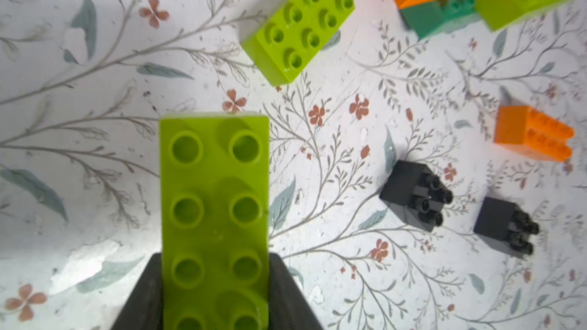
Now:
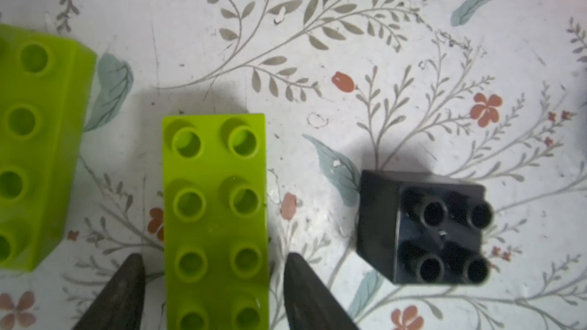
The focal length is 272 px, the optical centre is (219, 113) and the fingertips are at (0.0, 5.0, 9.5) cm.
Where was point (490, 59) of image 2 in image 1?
[459, 152]
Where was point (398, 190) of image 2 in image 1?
[421, 170]
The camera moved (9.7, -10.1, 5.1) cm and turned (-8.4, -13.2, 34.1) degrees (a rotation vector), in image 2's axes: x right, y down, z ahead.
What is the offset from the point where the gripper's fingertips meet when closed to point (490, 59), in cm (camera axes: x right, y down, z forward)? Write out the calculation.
In image 1: (459, 152)
Lens distortion: small, but non-square pixels can throw off triangulation
Depth by eye ≈ 10.6 cm
Right of the camera ≈ 10.7 cm
Down from the camera ≈ -2.0 cm
From the fingertips = (right, down, depth) − fingertips = (10.7, -2.0, 10.6) − (0.0, 5.0, 9.5) = (10.7, -7.0, 1.1) cm
Between the fingers? no
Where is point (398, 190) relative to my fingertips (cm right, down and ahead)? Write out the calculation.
In image 1: (421, 170)
Lens distortion: small
With the camera's turn undone = (421, 170) rotated by (8.4, 13.2, -34.1) degrees = (525, -35)
Parallax in y = -35 − 190 = -225 px
Pixels from centre = -35 − 113 = -148 px
Depth = (focal length × move down − pixels from centre × move ahead) / parallax = (272 × (-10.1) − (-148) × 5.1) / (-225) = (-2747.2 − (-754.8)) / (-225) = -1992.4 / (-225) = 8.9 cm
Right of the camera = (x − centre x) × depth / focal length = (398 − 219) × 8.9 / 272 = 5.9 cm
Down from the camera = (y − centre y) × depth / focal length = (190 − 113) × 8.9 / 272 = 2.5 cm
From the fingertips = (right, down, depth) − fingertips = (5.9, 2.5, 8.9) − (0.0, 5.0, 9.5) = (5.9, -2.5, -0.6) cm
Between the fingers? no
